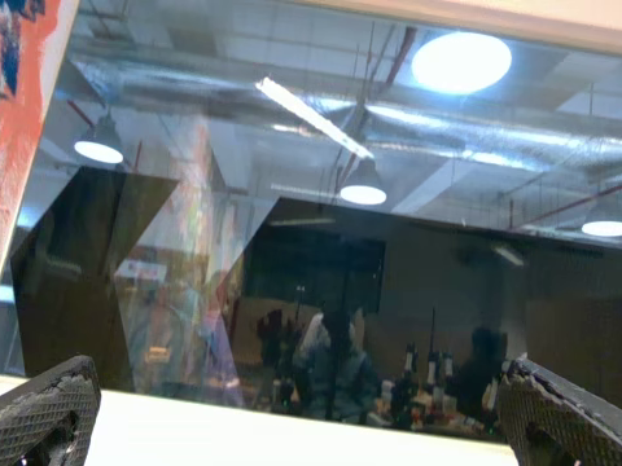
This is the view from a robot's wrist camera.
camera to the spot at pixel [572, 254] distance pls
Roughly 92.1 cm.

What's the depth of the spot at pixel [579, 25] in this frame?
Roughly 86.7 cm.

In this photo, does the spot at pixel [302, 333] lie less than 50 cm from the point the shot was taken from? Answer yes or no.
No.

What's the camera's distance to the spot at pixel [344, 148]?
Roughly 91.6 cm.

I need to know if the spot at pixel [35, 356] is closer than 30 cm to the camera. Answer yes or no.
No.

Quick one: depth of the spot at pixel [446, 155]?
Roughly 93.7 cm.

